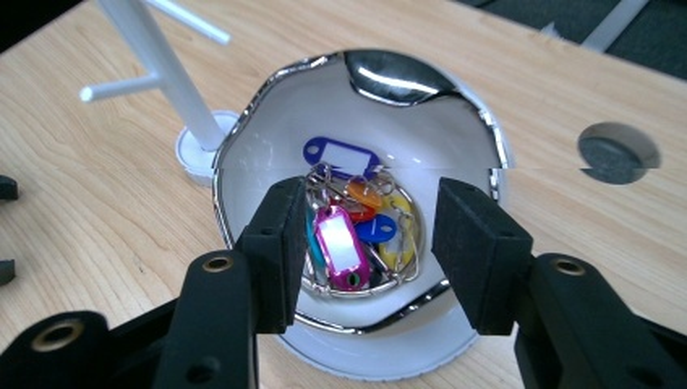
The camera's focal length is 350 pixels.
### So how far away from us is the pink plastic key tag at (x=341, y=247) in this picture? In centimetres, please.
~18.2 centimetres

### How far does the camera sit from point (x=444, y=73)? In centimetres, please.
~13.6 centimetres

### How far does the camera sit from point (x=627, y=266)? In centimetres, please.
~20.3 centimetres

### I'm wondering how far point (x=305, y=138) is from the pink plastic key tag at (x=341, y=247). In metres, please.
~0.072 metres

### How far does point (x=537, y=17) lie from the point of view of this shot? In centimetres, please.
~121.4 centimetres

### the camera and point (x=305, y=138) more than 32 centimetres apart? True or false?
False

